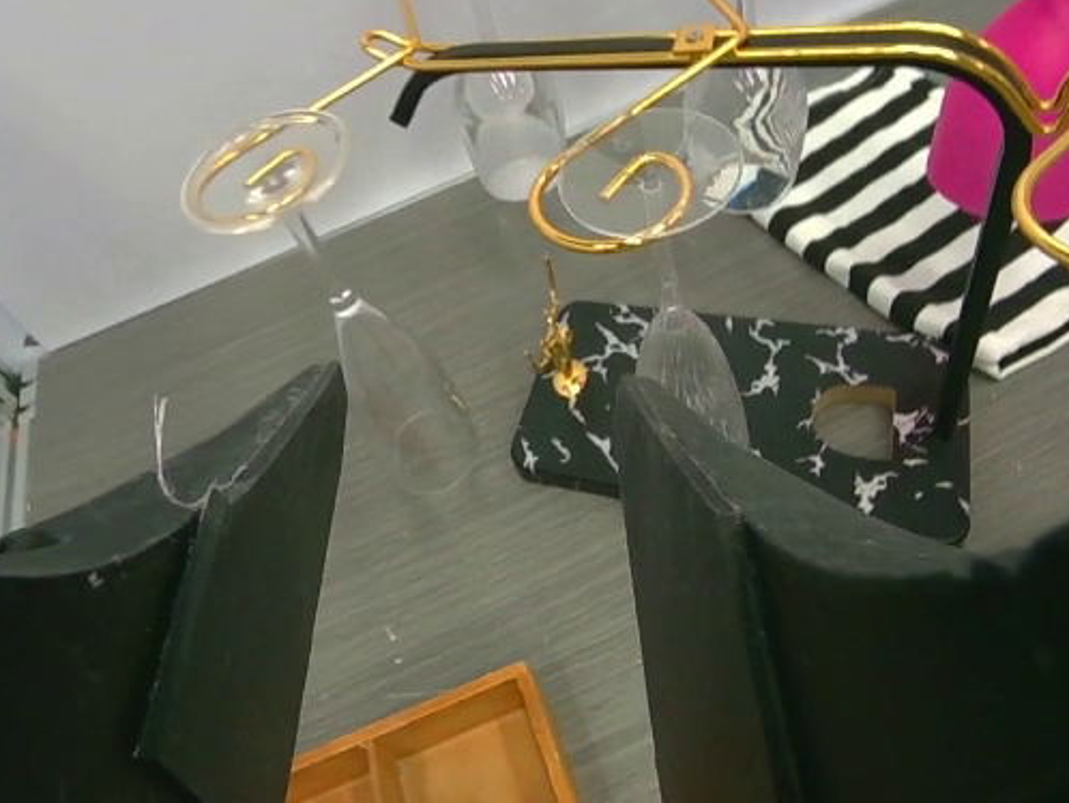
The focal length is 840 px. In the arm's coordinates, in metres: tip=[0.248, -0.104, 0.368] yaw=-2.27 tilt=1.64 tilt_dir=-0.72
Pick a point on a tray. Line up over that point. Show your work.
Tray: pixel (477, 743)
Going straight down, the gripper lands: below the image
Gap right in the image: about -0.092 m
Gap up in the image: about 0.041 m
Image right, in the arm's axes = (cos(yaw), sin(yaw)) = (cos(-2.27), sin(-2.27)) = (-0.644, -0.765)
Image up, in the arm's axes = (-sin(yaw), cos(yaw)) = (0.765, -0.644)
Move = gap right * image right + gap up * image up = -0.092 * (-0.644, -0.765) + 0.041 * (0.765, -0.644) = (0.091, 0.044) m
New position = tip + move = (0.248, -0.104) + (0.091, 0.044) = (0.339, -0.060) m
Length of the move = sqrt(0.091^2 + 0.044^2) = 0.101 m
Already lined up (within 0.02 m)? 0.101 >= 0.02, so no
